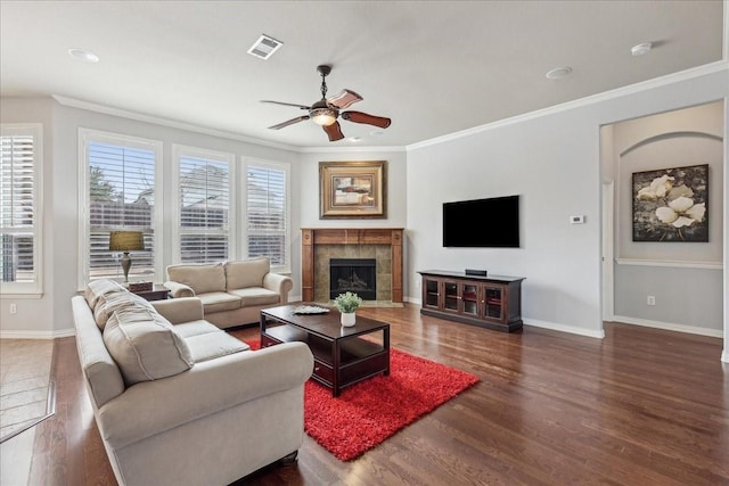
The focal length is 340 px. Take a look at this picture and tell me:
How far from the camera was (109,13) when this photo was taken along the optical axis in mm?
2574

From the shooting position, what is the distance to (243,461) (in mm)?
1677

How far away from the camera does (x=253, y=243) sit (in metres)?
6.00

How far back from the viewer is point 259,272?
5.25 meters

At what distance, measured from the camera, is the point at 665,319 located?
454cm

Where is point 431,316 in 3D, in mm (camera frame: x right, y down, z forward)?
(1017, 1129, 5250)

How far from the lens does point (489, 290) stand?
465 centimetres

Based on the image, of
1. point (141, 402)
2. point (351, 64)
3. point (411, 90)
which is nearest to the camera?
point (141, 402)

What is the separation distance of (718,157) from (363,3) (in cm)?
472

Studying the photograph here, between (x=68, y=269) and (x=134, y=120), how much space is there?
7.01 feet

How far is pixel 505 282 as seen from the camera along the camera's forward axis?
4449 millimetres

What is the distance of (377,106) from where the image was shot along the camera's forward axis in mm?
4438

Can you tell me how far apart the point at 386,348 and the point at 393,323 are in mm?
1862

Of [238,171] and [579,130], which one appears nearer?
[579,130]

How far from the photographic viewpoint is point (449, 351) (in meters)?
3.70

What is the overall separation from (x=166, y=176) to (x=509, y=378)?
200 inches

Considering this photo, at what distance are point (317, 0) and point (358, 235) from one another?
415 cm

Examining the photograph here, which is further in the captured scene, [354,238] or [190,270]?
[354,238]

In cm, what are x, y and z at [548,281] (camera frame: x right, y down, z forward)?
(246, 52, 459)

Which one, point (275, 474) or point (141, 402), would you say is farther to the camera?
point (275, 474)

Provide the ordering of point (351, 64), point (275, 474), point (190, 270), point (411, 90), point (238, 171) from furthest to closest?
point (238, 171) > point (190, 270) > point (411, 90) > point (351, 64) > point (275, 474)

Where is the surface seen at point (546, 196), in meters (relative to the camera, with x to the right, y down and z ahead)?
(2.44, -0.63, 4.61)

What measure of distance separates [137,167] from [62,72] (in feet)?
4.69
